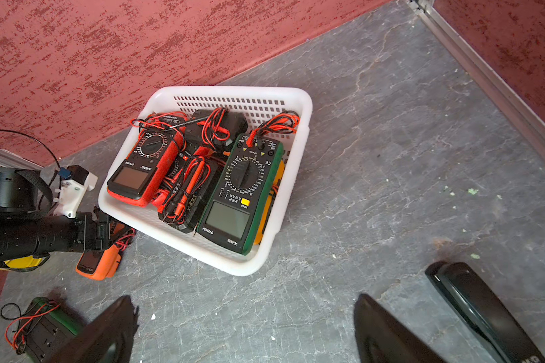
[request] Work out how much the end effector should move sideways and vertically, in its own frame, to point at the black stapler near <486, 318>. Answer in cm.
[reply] 24.2 cm right / 12.4 cm down
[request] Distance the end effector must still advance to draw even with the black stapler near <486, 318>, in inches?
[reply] about 3.2 in
